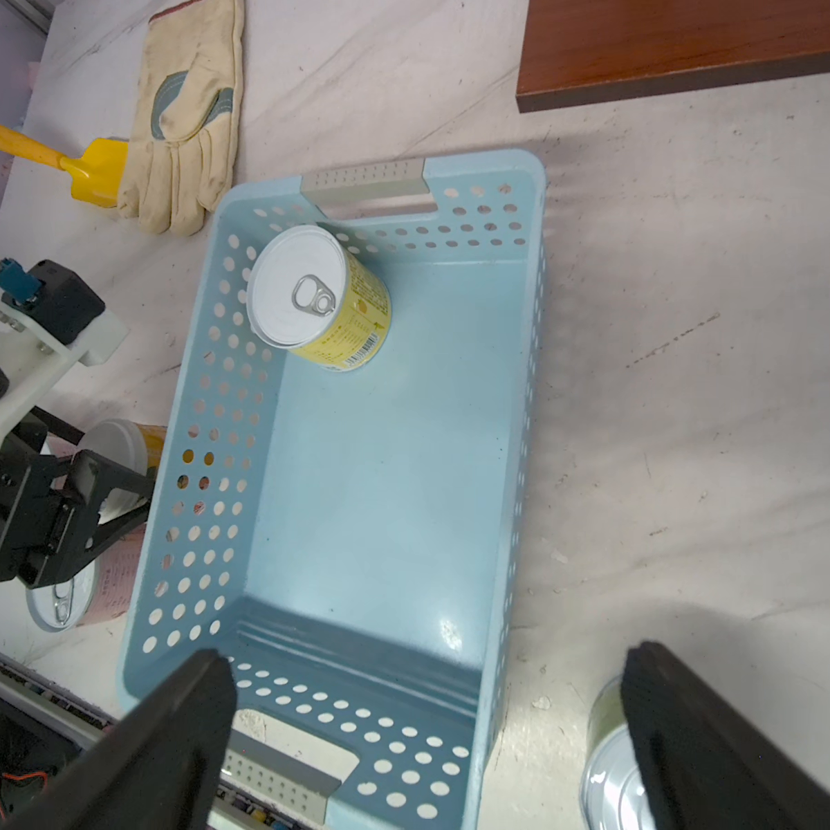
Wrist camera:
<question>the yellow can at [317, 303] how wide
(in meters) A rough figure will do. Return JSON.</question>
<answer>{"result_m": 0.07}</answer>
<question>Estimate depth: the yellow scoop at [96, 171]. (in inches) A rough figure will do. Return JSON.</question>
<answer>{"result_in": 19}</answer>
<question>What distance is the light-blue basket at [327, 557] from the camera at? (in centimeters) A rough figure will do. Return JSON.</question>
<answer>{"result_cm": 32}</answer>
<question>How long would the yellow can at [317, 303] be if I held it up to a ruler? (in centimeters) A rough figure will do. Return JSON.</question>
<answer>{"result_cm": 9}</answer>
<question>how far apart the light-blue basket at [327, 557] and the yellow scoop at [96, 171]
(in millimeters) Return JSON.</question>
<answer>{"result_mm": 469}</answer>
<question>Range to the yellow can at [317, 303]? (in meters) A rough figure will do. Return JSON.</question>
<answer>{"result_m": 0.28}</answer>
